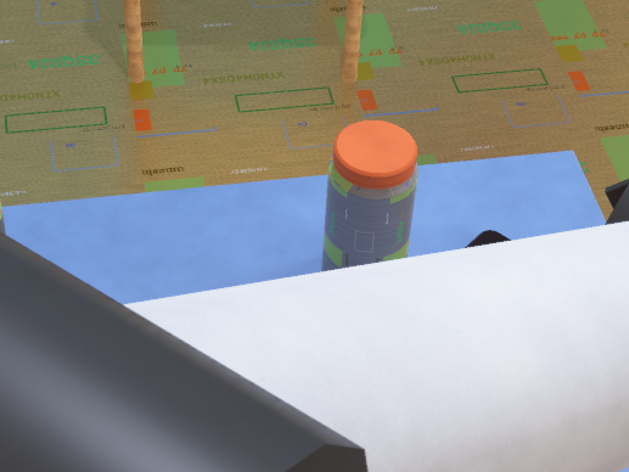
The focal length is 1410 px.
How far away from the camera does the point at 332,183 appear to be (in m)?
0.95

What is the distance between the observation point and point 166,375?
23.1cm

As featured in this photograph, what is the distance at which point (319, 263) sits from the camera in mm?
1050

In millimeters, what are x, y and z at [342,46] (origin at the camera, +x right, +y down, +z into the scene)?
(52, -349, 2605)

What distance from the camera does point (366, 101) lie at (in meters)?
2.50

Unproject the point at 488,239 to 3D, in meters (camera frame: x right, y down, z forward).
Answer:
(0.132, 0.002, 1.063)

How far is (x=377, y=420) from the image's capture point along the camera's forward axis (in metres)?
0.29

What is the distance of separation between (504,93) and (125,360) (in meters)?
2.35

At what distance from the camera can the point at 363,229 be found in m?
0.96

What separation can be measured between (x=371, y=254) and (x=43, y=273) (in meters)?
0.73

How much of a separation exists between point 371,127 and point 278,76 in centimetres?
159.9

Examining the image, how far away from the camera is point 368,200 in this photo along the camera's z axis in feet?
3.08

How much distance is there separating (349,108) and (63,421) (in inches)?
89.93

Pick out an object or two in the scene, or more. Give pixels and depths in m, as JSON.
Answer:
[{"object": "jar", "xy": [369, 195], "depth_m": 0.937}]

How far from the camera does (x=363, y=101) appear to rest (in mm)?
2500
